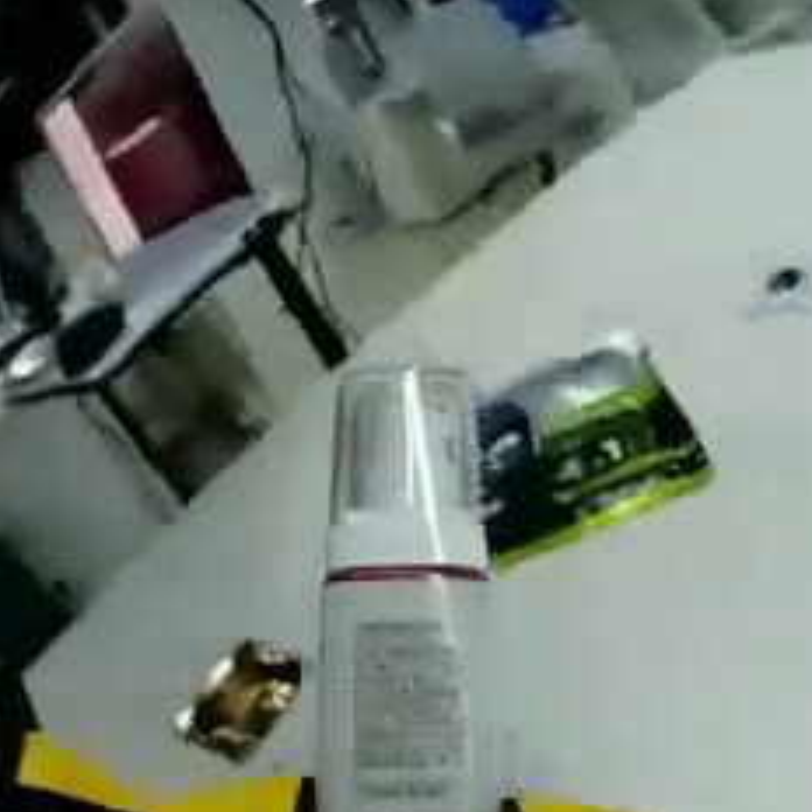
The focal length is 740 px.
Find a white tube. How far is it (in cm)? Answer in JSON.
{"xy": [407, 743], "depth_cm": 10.0}
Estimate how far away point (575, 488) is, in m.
0.335
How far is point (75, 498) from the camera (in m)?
1.746
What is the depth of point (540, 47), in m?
2.401
